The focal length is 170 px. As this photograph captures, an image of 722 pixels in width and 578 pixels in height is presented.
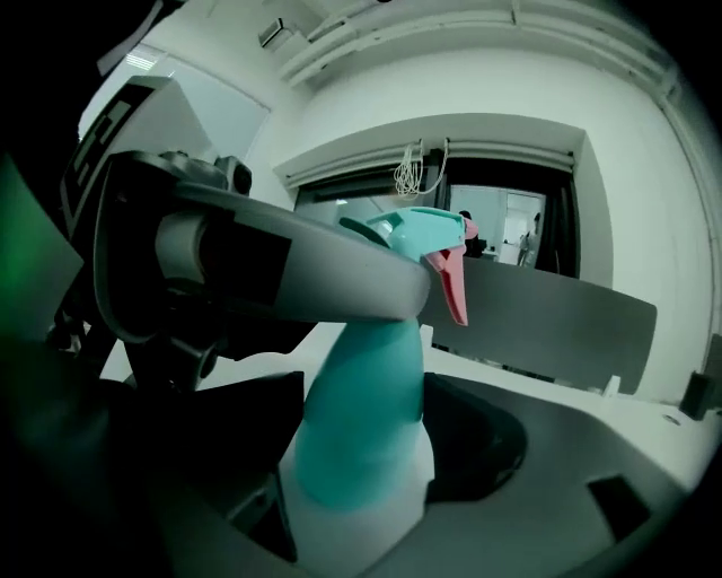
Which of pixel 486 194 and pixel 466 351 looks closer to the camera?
pixel 466 351

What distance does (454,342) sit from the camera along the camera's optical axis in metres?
0.395

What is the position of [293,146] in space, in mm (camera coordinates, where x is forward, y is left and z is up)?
(1132, 590, 1224)

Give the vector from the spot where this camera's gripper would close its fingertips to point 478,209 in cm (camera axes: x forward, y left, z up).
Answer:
(83.1, -77.1, 58.7)

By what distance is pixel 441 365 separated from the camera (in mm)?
331

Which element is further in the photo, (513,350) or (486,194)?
(486,194)

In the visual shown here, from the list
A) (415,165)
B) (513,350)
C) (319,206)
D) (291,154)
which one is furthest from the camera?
(319,206)

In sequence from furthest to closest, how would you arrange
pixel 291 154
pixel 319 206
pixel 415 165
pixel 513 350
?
pixel 319 206 > pixel 291 154 > pixel 415 165 > pixel 513 350

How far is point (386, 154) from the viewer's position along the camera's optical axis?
2.891 ft

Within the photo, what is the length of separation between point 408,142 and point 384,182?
0.447m

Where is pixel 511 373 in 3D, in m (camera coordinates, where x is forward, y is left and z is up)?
(0.314, -0.363, -0.204)

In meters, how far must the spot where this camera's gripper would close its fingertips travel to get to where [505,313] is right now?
0.404

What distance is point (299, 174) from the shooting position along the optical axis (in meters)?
1.293

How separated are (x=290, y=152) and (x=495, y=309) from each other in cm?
171.5

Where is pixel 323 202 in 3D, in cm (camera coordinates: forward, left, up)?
(163.8, 41.8, 91.3)

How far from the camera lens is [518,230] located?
81.8cm

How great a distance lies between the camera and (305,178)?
128.2cm

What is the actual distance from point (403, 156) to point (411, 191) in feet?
0.926

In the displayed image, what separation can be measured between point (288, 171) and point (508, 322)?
1.804 metres

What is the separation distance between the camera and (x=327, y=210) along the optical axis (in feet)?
5.323

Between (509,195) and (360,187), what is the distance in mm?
1148

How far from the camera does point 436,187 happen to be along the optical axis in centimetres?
78.7

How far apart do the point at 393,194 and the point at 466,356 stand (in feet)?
4.221

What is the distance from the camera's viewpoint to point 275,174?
1.302m

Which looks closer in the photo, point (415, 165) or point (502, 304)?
point (502, 304)

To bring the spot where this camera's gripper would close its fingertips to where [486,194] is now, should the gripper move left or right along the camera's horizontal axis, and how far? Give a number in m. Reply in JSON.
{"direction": "right", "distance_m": 0.835}

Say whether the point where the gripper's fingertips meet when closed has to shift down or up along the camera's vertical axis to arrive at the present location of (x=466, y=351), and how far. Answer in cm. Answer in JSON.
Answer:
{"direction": "down", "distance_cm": 10.1}
